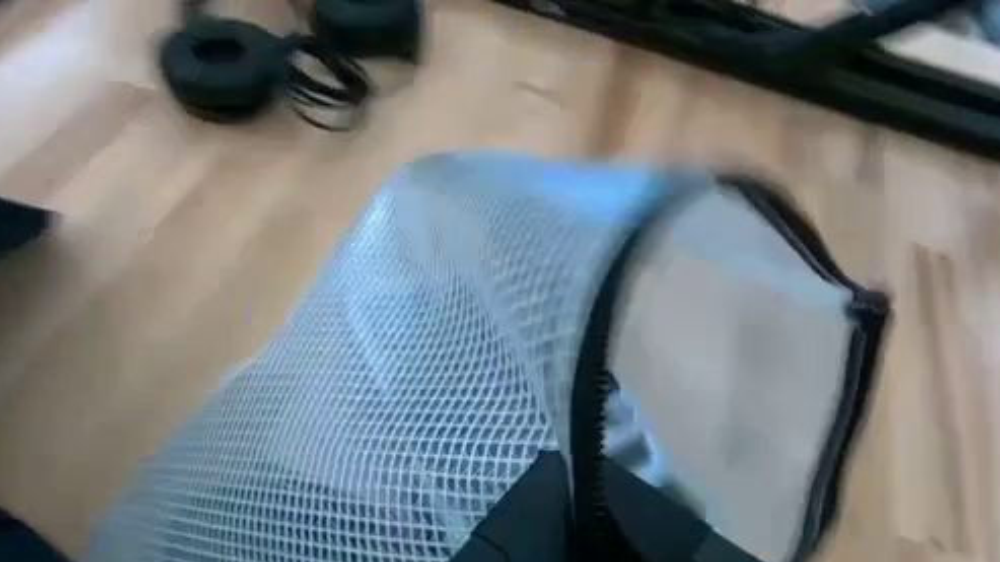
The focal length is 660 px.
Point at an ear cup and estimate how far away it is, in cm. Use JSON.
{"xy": [220, 57], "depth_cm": 39.1}
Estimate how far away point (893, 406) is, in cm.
34.9
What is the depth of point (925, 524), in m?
0.313
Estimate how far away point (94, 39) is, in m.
0.414
